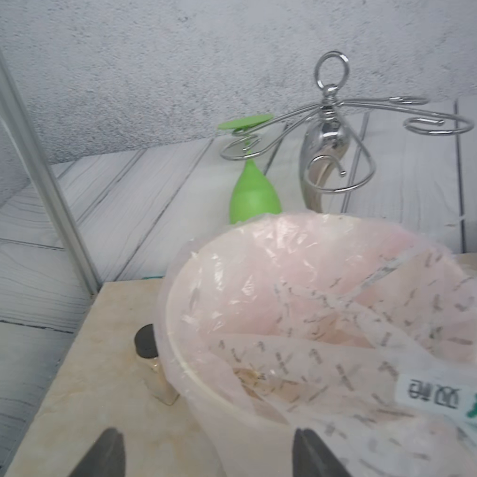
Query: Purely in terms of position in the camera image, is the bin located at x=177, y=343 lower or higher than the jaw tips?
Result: higher
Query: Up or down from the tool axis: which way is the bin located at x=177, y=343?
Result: down
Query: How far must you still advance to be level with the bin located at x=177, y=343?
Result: 8.9 cm
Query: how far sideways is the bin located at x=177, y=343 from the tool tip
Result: 1.3 cm left
